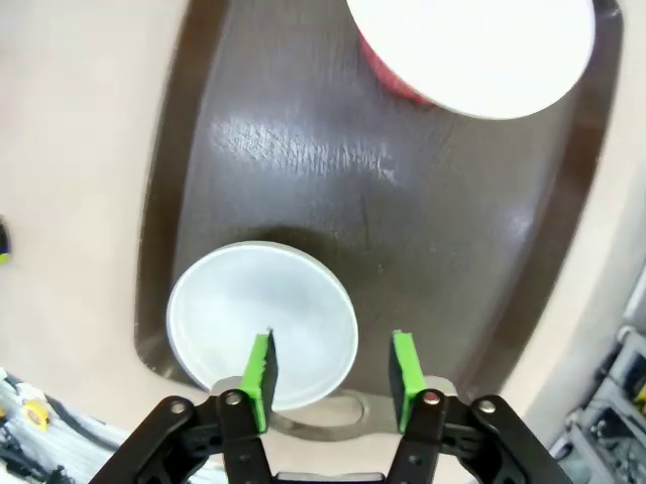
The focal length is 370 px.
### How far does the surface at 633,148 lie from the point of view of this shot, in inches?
around 8.7in

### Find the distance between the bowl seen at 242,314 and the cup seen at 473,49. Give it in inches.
around 8.3in

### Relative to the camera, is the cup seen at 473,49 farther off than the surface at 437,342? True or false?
false

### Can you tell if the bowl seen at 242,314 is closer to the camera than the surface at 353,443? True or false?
true

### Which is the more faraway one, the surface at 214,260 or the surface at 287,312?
the surface at 287,312

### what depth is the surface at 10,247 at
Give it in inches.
around 9.8in

